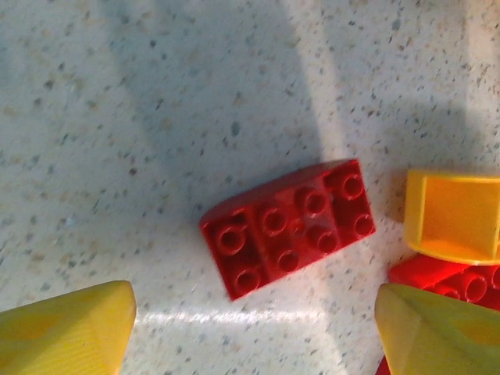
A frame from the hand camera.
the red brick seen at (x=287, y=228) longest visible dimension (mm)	61
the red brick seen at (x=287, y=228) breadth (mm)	35
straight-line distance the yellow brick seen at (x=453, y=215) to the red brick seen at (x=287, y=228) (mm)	69
